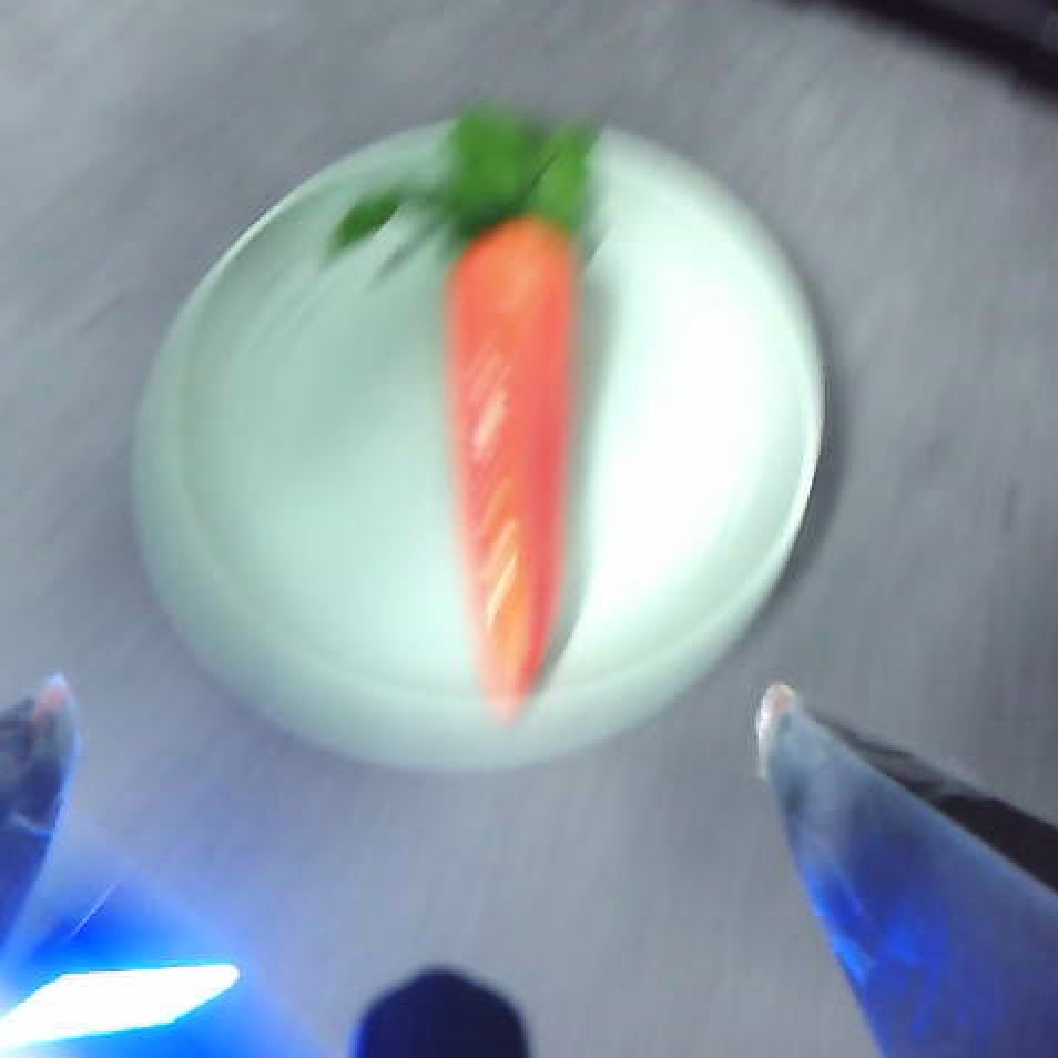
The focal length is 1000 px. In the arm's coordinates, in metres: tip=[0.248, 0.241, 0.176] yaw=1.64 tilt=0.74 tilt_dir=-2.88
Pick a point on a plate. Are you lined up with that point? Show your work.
Plate: pixel (278, 551)
Spot straight below the gripper: (517, 809)
Offset right in the image ≈ -0.074 m
Offset up in the image ≈ 0.078 m
Image right, in the arm's axes = (cos(yaw), sin(yaw)) = (cos(1.64), sin(1.64)) = (-0.069, 0.998)
Image up, in the arm's axes = (-sin(yaw), cos(yaw)) = (-0.998, -0.069)
Move = offset right · image right + offset up · image up = -0.074 · (-0.069, 0.998) + 0.078 · (-0.998, -0.069) = (-0.073, -0.079) m
Goal = tip + move = (0.248, 0.241) + (-0.073, -0.079) = (0.175, 0.162) m
Distance to move = √((-0.073)² + (-0.079)²) = 0.108 m
Lined up (within 0.02 m)? 0.108 ≥ 0.02, so no
